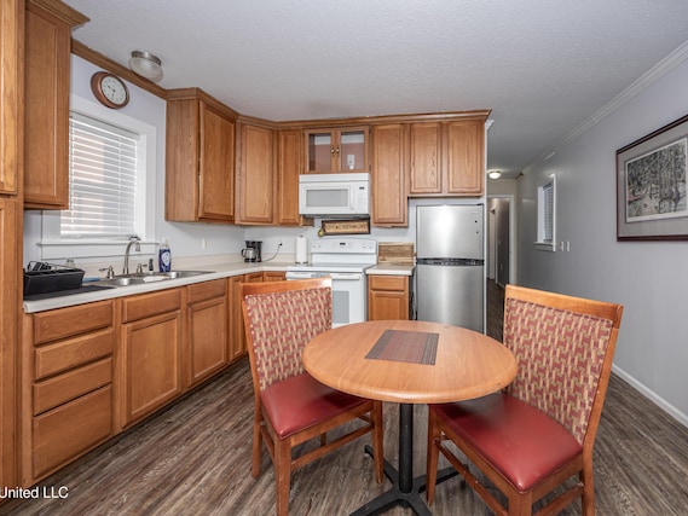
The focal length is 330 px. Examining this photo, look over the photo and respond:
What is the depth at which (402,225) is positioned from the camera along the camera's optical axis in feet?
11.1

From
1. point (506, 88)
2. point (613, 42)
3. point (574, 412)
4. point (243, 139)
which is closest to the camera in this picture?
point (574, 412)

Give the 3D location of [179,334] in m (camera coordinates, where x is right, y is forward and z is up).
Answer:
(-1.11, 2.26, -0.52)

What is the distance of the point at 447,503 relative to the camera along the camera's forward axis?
1.42 metres

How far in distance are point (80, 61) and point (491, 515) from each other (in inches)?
133

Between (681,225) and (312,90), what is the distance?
2.74m

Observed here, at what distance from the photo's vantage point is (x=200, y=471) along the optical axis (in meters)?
1.66

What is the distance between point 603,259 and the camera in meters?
2.98

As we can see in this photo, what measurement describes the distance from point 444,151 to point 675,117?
1.63m

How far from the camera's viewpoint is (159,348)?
6.92 feet

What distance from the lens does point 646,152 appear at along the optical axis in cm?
235

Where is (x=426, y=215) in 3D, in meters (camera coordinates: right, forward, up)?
(0.83, 3.31, 0.43)

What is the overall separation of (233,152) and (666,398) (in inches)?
157

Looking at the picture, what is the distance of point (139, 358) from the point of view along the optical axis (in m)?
1.97

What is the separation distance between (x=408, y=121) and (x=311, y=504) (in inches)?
124

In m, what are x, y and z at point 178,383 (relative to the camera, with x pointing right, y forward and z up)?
(-1.12, 2.27, -0.85)

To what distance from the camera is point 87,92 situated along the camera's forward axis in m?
2.21

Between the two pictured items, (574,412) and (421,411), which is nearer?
(574,412)

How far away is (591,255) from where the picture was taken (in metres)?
3.19

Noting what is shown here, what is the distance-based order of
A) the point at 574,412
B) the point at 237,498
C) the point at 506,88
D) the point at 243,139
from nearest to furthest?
the point at 574,412, the point at 237,498, the point at 506,88, the point at 243,139

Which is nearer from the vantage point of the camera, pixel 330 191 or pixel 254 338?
pixel 254 338

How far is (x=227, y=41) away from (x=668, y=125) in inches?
114

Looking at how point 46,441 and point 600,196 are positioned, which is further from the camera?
point 600,196
